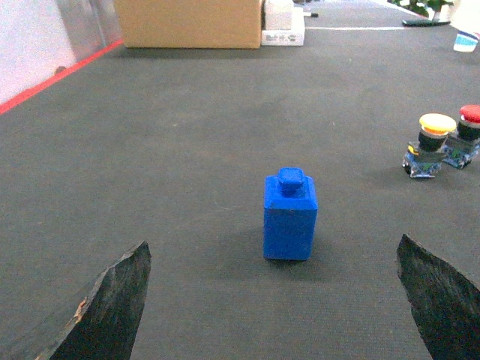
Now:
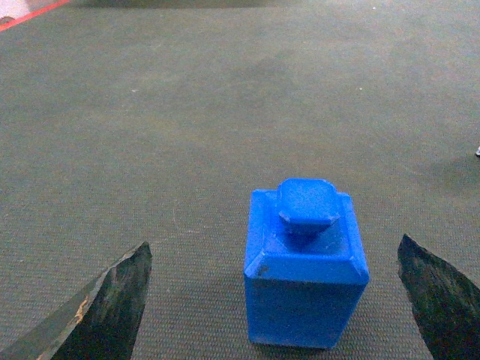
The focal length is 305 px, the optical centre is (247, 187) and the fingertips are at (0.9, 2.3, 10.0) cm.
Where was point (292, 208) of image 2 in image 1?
[284, 178]
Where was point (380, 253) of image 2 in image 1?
[336, 218]
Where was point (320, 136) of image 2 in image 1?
[304, 155]
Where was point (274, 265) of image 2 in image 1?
[277, 202]
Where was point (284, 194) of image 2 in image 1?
[282, 173]
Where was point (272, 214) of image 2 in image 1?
[276, 184]
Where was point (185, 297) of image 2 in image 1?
[227, 240]
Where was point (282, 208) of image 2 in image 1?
[280, 178]
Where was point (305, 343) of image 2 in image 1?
[293, 253]
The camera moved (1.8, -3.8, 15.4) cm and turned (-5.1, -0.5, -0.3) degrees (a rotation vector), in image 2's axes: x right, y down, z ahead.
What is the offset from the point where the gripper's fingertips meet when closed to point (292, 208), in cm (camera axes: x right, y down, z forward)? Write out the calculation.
In image 1: (284, 178)
Lens distortion: small
Corrected for the turn = (284, 178) rotated by (5.1, 0.5, 0.3) degrees = (287, 151)
Disparity in y = 151 - 208 = -57 px
Pixels from centre = 151 - 187 = -36 px
Depth = (focal length * move down - pixels from centre * move ahead) / disparity = (305 * (-3.8) - (-36) * 15.4) / (-57) = (-1159 - (-554.4)) / (-57) = -604.6 / (-57) = 10.6 cm
Right of the camera = (x - centre x) * depth / focal length = (292 - 247) * 10.6 / 305 = 1.6 cm
Down from the camera = (y - centre y) * depth / focal length = (208 - 187) * 10.6 / 305 = 0.7 cm
From the fingertips = (right, down, depth) - fingertips = (1.6, 0.7, 10.6) - (0.9, 2.3, 10.0) = (0.7, -1.6, 0.6) cm
Is that point where the fingertips would close? maybe
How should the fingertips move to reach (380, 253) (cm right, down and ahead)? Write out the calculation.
In image 1: (336, 218)
Lens distortion: small
Corrected for the turn = (336, 218) rotated by (5.1, 0.5, 0.3) degrees = (338, 191)
Disparity in y = 191 - 253 = -62 px
Pixels from centre = 191 - 187 = 4 px
Depth = (focal length * move down - pixels from centre * move ahead) / disparity = (305 * (-3.8) - 4 * 15.4) / (-62) = (-1159 - 61.6) / (-62) = -1220.6 / (-62) = 19.7 cm
Right of the camera ≈ 8.7 cm
Down from the camera ≈ 4.4 cm
From the fingertips = (right, down, depth) - fingertips = (8.7, 4.4, 19.7) - (0.9, 2.3, 10.0) = (7.8, 2.1, 9.7) cm
Is that point where the fingertips would close? no
